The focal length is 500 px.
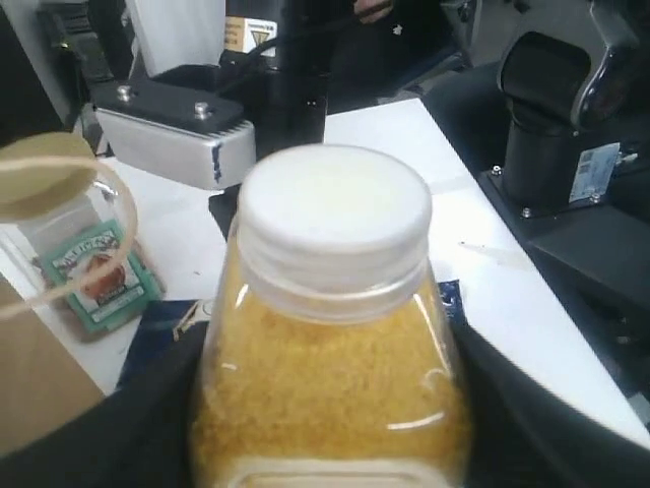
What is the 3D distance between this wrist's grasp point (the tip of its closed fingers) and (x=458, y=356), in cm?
3.1

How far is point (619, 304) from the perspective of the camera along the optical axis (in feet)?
1.487

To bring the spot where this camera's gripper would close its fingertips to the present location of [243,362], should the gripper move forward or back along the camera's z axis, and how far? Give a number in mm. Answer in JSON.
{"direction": "back", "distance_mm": 32}

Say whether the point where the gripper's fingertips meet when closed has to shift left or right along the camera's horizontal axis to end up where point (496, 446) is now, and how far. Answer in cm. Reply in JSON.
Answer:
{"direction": "right", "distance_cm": 2.9}

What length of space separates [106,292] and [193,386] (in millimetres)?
379

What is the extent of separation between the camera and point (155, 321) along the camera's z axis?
435 mm

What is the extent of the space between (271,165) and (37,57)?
2.339 metres

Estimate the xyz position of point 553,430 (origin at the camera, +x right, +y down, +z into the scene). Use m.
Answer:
(0.033, 0.030, 0.073)

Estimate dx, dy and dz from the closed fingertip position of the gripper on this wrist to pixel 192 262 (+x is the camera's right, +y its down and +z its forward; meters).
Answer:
(-0.139, 0.011, 0.402)

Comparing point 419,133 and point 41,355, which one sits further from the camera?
point 419,133

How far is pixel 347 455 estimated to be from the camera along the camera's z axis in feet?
0.272

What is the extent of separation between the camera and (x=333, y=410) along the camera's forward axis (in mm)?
83

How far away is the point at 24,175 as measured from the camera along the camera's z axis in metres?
0.373

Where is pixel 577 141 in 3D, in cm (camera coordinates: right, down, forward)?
(22.4, -7.0, 44.6)

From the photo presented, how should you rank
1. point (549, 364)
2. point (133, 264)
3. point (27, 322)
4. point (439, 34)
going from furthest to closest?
point (439, 34) → point (133, 264) → point (549, 364) → point (27, 322)

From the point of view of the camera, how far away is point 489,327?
0.417 m

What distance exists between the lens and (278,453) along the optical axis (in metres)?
0.083

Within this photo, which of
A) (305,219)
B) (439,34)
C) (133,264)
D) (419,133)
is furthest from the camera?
(439,34)

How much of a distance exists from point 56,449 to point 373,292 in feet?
0.169

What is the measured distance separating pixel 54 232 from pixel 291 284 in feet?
1.184

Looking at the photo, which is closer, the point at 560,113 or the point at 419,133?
the point at 560,113

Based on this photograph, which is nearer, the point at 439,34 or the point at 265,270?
the point at 265,270

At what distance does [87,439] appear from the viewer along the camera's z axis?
0.070 meters

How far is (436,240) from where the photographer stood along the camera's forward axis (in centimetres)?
50.2

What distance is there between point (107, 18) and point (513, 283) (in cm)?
232.0

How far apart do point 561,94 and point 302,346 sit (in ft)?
1.321

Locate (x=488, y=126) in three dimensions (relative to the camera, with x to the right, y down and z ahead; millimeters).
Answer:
(211, -122, 645)
